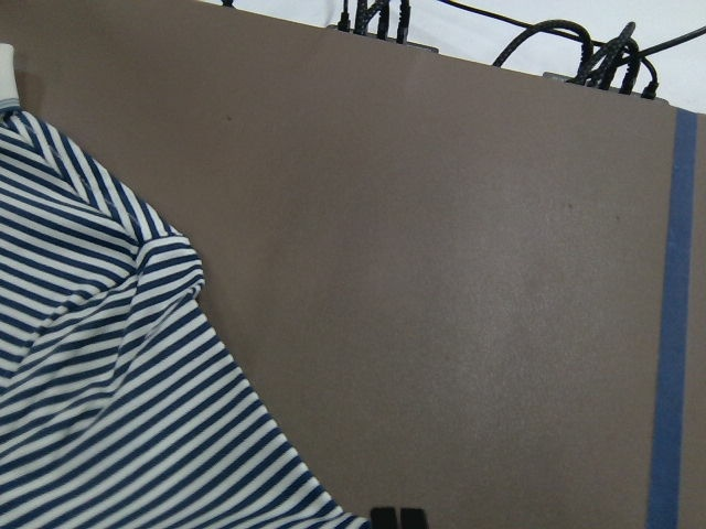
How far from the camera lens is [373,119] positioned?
256mm

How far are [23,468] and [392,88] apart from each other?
0.753 feet

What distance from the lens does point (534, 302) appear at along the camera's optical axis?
0.209 meters

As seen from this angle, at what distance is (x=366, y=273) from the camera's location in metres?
0.215

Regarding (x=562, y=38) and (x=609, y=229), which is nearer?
(x=609, y=229)

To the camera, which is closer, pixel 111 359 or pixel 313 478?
pixel 313 478

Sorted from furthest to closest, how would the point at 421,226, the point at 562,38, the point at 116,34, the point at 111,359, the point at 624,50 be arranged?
the point at 562,38 > the point at 624,50 > the point at 116,34 > the point at 421,226 > the point at 111,359

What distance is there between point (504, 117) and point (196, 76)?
16.1cm

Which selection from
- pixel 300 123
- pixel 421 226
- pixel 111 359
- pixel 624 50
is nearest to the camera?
pixel 111 359

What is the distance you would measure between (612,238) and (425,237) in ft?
0.271

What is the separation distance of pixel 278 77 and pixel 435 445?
0.197 m

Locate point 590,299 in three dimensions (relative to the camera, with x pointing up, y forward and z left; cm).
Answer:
(-1.5, 21.0, -9.7)

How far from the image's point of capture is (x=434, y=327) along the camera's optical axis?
204 millimetres

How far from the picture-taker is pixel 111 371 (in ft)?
0.637

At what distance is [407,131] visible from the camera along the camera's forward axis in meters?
0.252

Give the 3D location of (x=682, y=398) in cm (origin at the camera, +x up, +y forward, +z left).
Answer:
(-5.1, 19.1, -12.3)

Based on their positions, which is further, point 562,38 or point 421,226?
point 562,38

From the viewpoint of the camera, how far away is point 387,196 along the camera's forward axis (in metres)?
0.234

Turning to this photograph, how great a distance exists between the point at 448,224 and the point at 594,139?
0.091 metres

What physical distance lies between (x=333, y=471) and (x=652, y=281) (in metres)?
0.152

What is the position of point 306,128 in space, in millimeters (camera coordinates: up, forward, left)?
(67, 253, 24)

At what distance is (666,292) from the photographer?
0.212m

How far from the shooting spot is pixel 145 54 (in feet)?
0.904
